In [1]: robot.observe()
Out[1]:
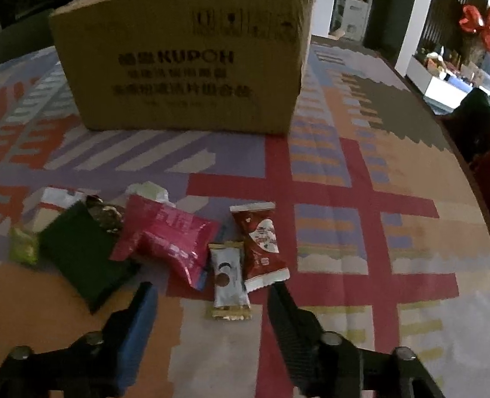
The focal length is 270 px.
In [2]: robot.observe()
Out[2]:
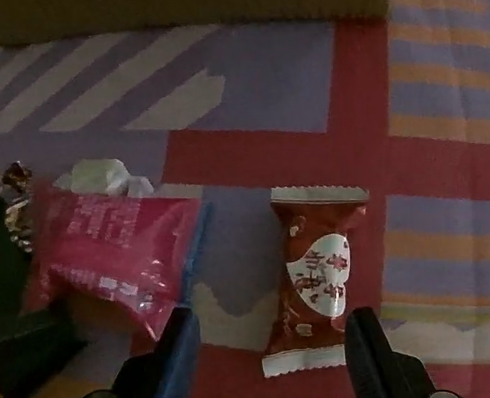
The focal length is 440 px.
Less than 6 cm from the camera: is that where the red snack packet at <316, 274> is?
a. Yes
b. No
b. No
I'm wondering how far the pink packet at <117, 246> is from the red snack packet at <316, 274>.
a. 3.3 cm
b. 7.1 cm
b. 7.1 cm
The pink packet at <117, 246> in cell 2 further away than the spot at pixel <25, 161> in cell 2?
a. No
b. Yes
a. No
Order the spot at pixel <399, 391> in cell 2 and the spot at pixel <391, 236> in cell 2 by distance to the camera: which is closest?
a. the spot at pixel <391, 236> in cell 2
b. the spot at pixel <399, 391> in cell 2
b. the spot at pixel <399, 391> in cell 2
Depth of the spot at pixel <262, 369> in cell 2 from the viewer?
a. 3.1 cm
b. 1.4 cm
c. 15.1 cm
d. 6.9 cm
c. 15.1 cm
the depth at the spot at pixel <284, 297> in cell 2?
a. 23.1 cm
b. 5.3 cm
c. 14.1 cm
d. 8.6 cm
c. 14.1 cm
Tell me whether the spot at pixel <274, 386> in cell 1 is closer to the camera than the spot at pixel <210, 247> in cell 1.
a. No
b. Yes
b. Yes
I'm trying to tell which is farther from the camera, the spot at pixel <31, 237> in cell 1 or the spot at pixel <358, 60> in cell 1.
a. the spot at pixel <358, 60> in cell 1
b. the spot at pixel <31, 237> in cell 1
a. the spot at pixel <358, 60> in cell 1
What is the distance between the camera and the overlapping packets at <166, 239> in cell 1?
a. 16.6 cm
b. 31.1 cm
a. 16.6 cm
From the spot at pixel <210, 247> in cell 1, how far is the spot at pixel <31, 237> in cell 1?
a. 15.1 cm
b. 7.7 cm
a. 15.1 cm
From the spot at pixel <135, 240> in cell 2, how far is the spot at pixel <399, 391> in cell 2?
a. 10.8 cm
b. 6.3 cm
a. 10.8 cm
